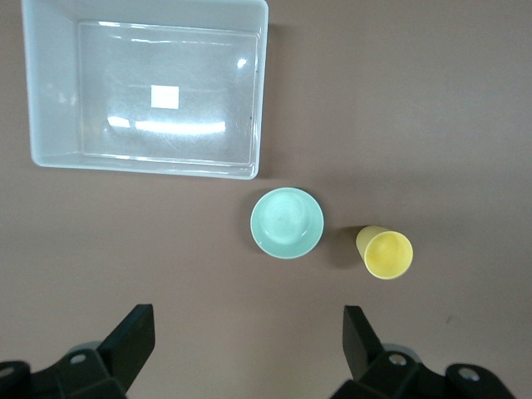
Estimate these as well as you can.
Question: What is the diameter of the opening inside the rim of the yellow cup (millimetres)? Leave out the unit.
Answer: 70

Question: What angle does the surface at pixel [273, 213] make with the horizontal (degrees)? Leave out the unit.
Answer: 1

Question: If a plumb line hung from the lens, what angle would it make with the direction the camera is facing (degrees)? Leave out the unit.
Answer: 9

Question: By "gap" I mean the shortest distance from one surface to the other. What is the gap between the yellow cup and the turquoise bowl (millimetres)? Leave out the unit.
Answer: 60

